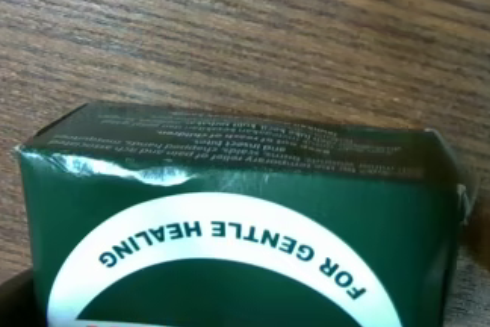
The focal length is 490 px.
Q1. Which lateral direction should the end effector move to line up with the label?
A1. Left.

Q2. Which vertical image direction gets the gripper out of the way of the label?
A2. Down.

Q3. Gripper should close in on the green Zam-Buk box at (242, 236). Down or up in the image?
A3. Up.

